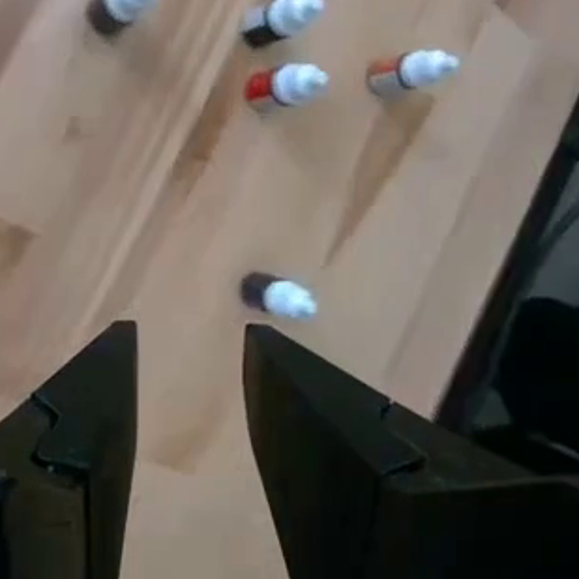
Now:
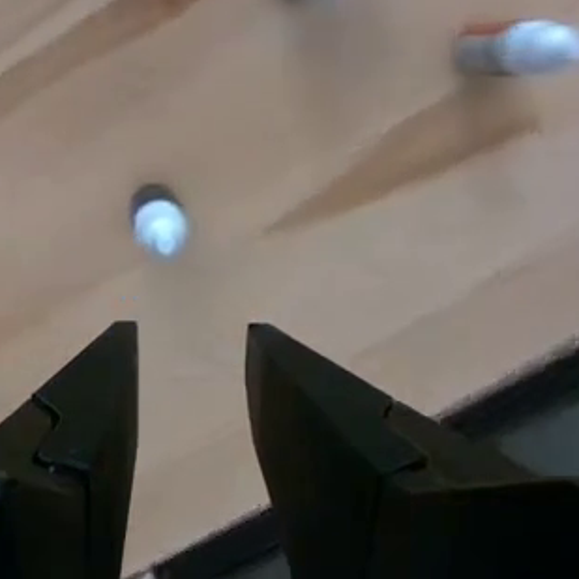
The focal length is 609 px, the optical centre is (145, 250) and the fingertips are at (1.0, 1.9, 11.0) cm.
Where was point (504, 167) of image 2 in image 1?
[431, 135]
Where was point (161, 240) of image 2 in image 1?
[305, 306]
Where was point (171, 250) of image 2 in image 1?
[315, 309]
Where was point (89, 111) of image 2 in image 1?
[187, 253]
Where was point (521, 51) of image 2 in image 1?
[420, 74]
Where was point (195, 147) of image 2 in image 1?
[261, 234]
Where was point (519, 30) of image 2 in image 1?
[410, 63]
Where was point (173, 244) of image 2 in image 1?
[313, 305]
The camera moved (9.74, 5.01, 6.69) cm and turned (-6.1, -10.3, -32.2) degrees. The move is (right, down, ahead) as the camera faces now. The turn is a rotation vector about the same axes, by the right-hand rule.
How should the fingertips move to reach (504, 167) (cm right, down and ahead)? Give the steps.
Match in image 1: (431, 135)
Lens distortion: small
With the camera's turn undone = (431, 135) rotated by (6.1, 10.3, 32.2) degrees = (618, 279)
Parallax in x = 618 − 504 = 114 px
Pixels from centre = 618 − 145 = 473 px
Depth = (focal length × move right − pixels from centre × move ahead) ÷ parallax = (609 × 9.74 − 473 × 6.69) ÷ 114 = (5931.66 − 3164.37) ÷ 114 = 2767.29 ÷ 114 = 24.3 cm
Right of the camera ≈ 14.5 cm
Down from the camera ≈ -3.3 cm
Offset = (right, down, depth) − fingertips = (14.5, -3.3, 24.3) − (1.0, 1.9, 11.0) = (13.5, -5.2, 13.3) cm
If I closed now, would that point be between the fingertips? no
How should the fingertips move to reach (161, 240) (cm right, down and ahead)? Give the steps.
Match in image 1: (305, 306)
Lens distortion: small
With the camera's turn undone = (305, 306) rotated by (6.1, 10.3, 32.2) degrees = (380, 357)
Parallax in x = 380 − 161 = 219 px
Pixels from centre = 380 − 145 = 235 px
Depth = (focal length × move right − pixels from centre × move ahead) ÷ parallax = (609 × 9.74 − 235 × 6.69) ÷ 219 = (5931.66 − 1572.15) ÷ 219 = 4359.51 ÷ 219 = 19.9 cm
Right of the camera = (x − centre x) × depth ÷ focal length = (161 − 145) × 19.9 ÷ 609 = 0.5 cm
Down from the camera = (y − centre y) × depth ÷ focal length = (240 − 250) × 19.9 ÷ 609 = -0.3 cm
Offset = (right, down, depth) − fingertips = (0.5, -0.3, 19.9) − (1.0, 1.9, 11.0) = (-0.5, -2.2, 8.9) cm
If I closed now, would that point be between the fingertips? no
